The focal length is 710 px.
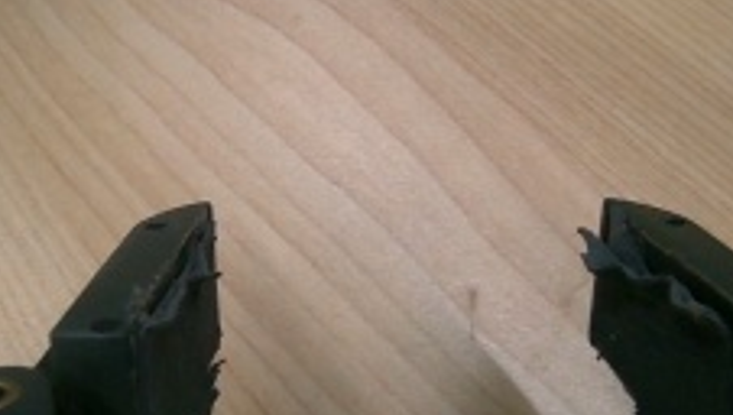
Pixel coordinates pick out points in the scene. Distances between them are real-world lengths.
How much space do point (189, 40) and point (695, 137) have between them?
0.369 ft

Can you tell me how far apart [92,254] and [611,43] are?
0.401ft

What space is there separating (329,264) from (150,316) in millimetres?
63

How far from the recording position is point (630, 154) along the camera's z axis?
15.0 cm

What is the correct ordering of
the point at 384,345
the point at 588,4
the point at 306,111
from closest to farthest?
the point at 384,345 < the point at 306,111 < the point at 588,4

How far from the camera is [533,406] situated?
12.2 cm

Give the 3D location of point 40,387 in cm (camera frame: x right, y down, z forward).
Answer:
(-3.0, 1.7, 6.4)

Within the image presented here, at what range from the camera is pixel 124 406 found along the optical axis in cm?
6.6

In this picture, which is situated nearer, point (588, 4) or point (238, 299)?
point (238, 299)

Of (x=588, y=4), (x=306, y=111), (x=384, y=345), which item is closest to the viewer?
(x=384, y=345)

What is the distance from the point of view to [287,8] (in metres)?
0.16

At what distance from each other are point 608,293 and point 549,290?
42 millimetres

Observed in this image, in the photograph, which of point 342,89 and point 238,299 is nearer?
point 238,299

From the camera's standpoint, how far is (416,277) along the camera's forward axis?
0.13 m

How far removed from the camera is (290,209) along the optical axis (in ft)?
0.45

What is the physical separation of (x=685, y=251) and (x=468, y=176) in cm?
6.5

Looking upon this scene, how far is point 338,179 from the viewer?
5.56 inches

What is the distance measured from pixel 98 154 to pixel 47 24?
3.8 cm

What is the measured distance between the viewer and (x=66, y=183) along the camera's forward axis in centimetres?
13.6

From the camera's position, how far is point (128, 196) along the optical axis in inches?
5.33

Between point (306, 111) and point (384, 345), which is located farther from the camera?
point (306, 111)

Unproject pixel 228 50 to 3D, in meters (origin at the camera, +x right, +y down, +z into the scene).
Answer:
(-0.030, -0.035, 0.155)

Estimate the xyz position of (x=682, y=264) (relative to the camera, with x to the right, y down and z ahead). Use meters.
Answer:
(0.035, 0.006, 0.079)
